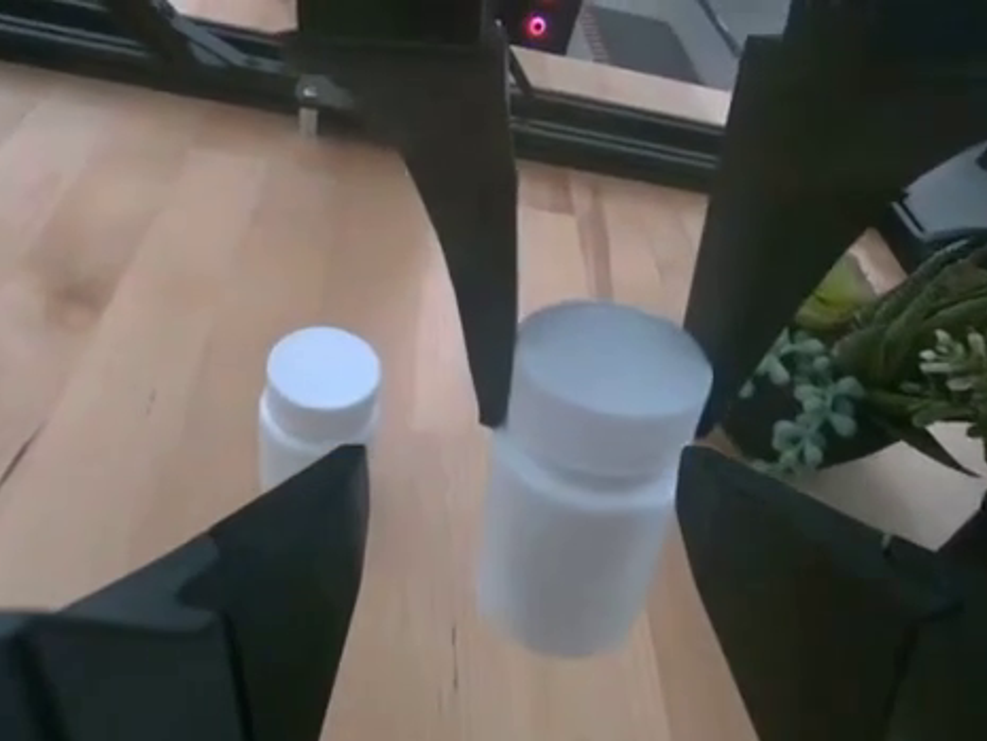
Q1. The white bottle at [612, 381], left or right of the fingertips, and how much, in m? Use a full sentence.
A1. Seen from the wrist camera, the white bottle at [612, 381] is offset from the fingertips by 0.016 metres to the right.

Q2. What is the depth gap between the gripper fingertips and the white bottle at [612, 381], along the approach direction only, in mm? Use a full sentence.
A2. For the fingertips to be even with the white bottle at [612, 381], the arm must advance 17 millimetres.

